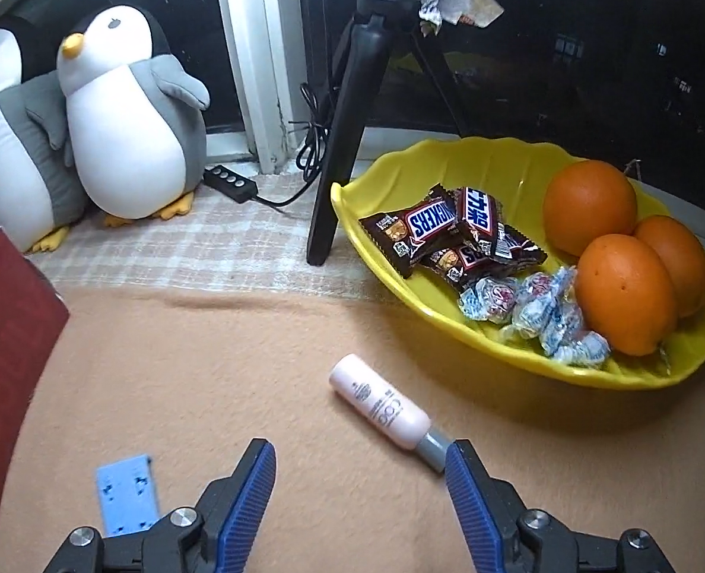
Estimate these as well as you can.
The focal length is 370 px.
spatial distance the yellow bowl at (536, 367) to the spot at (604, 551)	0.09 m
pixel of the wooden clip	not found
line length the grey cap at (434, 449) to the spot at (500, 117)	0.31 m
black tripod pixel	(346, 148)
